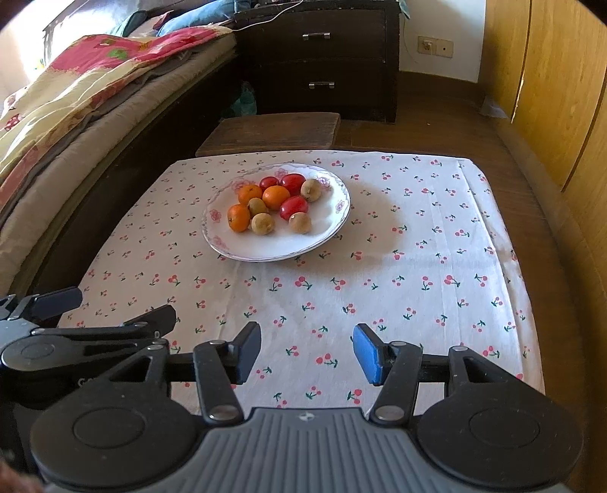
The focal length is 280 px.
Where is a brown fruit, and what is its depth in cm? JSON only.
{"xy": [262, 225], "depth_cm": 32.8}
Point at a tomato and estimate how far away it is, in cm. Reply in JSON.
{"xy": [296, 204], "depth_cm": 34.0}
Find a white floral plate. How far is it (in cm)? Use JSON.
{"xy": [329, 211], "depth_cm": 34.7}
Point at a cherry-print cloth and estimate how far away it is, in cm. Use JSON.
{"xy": [422, 264], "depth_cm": 29.3}
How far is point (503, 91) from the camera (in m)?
0.760
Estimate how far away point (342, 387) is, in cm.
22.8
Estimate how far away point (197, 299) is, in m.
0.301
